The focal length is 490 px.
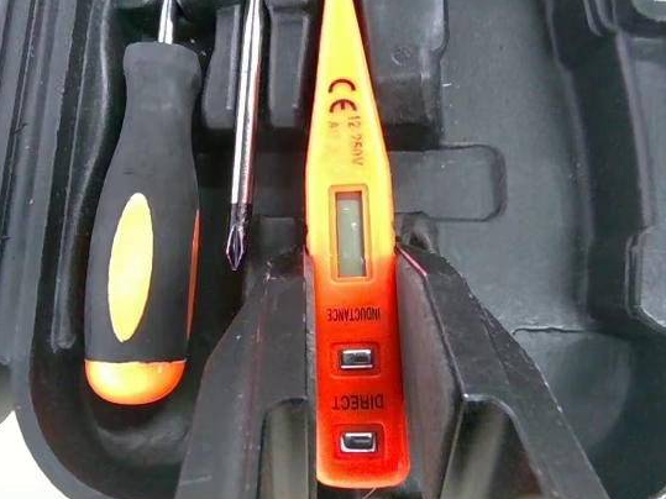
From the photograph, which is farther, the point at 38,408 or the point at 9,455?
the point at 9,455

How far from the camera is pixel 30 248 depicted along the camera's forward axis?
3.94 inches

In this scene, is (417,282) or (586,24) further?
(586,24)

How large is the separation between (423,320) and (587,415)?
0.058 meters

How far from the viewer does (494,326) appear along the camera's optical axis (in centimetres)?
7.1

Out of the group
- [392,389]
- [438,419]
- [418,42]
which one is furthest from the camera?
[418,42]

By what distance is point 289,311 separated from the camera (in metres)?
0.074

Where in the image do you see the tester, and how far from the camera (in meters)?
(349,236), 0.092 meters

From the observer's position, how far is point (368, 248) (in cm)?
9.1

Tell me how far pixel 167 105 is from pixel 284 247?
0.042 m

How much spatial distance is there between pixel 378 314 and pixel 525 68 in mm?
77

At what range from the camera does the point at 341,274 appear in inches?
3.54

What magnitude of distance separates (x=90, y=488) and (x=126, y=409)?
0.017m

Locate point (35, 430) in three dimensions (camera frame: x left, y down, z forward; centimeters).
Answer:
(5.9, 3.6, 9.4)

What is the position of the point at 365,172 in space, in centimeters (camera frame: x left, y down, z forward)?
(-0.6, -1.5, 9.4)

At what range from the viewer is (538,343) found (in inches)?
4.36

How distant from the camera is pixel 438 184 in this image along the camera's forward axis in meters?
0.119

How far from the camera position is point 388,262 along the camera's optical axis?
91mm
